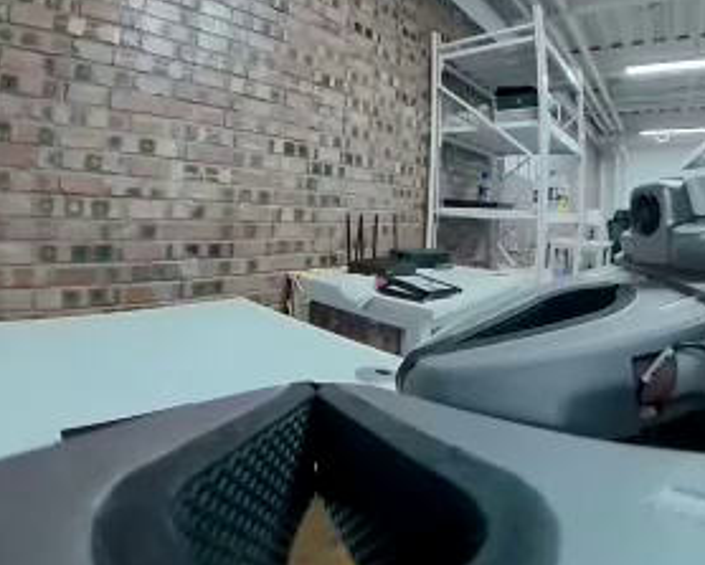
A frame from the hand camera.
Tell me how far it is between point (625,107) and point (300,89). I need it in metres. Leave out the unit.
5.39
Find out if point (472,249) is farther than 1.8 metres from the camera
Yep
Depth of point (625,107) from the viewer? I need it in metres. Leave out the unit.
4.44
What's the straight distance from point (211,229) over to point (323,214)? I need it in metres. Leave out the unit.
0.49
